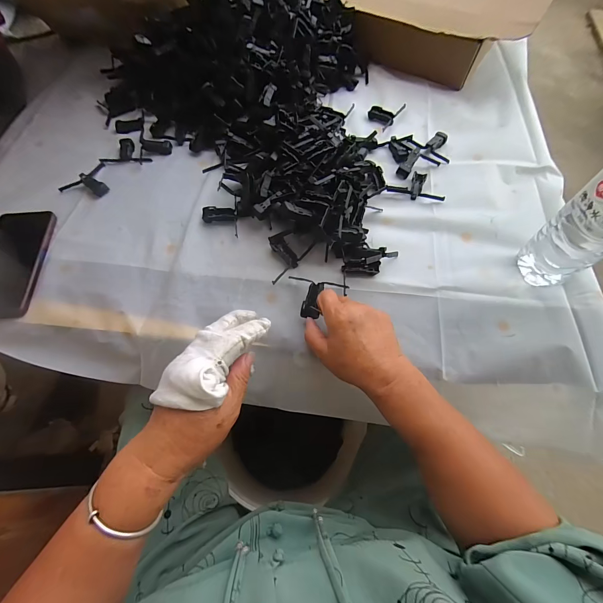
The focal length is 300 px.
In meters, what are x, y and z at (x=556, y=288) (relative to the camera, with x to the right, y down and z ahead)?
(0.329, -0.016, 0.387)

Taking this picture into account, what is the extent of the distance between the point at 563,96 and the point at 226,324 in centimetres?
205.1

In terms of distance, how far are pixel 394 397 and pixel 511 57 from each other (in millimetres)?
722

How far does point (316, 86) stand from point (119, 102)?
14.57 inches

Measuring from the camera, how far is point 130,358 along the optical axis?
1.216 ft

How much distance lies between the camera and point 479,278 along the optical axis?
1.309ft

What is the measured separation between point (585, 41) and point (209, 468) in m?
2.739

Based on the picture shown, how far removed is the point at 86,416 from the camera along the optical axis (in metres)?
0.753

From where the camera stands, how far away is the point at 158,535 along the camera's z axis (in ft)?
1.202

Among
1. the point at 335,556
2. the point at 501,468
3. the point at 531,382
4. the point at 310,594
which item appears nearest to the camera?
the point at 310,594

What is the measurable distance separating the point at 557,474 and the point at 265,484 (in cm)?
74.9

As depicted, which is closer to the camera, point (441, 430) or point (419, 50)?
point (441, 430)

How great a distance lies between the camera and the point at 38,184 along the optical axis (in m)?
0.467

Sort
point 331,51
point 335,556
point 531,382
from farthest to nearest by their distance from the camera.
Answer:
point 331,51, point 531,382, point 335,556

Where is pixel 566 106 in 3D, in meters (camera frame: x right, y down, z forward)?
(1.298, -0.954, 1.470)

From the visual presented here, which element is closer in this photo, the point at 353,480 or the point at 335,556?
the point at 335,556

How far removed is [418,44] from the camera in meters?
0.551

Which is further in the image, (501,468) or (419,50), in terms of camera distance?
(419,50)

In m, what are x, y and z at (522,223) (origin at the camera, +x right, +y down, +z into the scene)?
(0.315, -0.112, 0.428)

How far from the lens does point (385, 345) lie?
0.987 ft

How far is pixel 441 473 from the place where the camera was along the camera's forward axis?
0.271 meters

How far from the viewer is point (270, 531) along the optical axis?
315 millimetres

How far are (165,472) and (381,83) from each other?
0.708 meters
